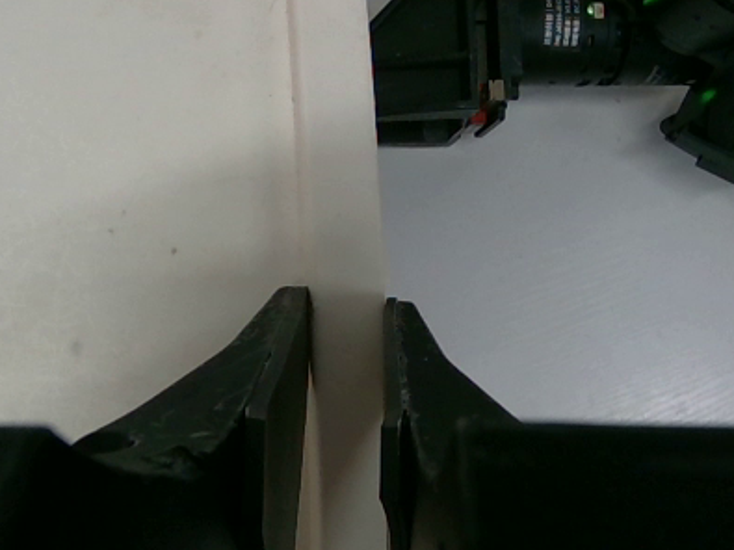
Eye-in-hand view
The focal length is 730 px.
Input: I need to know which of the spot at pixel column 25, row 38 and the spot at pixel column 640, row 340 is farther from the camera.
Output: the spot at pixel column 640, row 340
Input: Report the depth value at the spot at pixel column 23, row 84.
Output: about 5.6 inches
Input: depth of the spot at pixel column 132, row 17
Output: about 5.6 inches
